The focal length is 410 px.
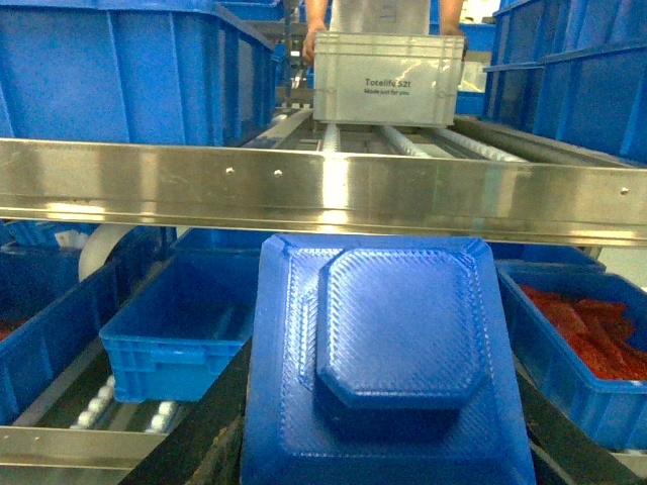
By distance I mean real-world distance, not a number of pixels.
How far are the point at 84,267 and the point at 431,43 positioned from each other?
107.9 centimetres

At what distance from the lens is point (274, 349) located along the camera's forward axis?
0.066 m

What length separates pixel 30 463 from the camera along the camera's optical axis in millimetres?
708

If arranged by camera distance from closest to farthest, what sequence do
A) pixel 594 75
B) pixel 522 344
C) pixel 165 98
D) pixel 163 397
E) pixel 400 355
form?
1. pixel 400 355
2. pixel 165 98
3. pixel 594 75
4. pixel 163 397
5. pixel 522 344

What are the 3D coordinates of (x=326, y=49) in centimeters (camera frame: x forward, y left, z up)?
(103.0, 1.7, 51.8)

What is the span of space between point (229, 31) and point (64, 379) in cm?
78.5

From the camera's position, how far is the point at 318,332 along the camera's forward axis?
0.206 feet

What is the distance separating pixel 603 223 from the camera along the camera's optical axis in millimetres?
506

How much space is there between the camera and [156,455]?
0.062 meters

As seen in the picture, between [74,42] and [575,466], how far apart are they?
21.67 inches

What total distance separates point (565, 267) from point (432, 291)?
1257 millimetres

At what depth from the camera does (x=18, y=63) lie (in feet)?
1.453

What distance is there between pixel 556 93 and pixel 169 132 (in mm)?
733

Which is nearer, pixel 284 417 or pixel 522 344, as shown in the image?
pixel 284 417

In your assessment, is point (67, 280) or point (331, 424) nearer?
point (331, 424)

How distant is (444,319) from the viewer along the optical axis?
64 millimetres

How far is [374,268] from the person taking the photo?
0.218ft

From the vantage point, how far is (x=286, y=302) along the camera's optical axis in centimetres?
6.7

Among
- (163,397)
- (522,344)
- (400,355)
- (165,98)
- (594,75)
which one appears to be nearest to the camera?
(400,355)

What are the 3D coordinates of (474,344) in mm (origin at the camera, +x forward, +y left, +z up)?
(64, -22, -14)

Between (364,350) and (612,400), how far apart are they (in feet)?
2.850

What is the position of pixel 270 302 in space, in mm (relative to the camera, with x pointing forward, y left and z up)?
(68, 10, -8)
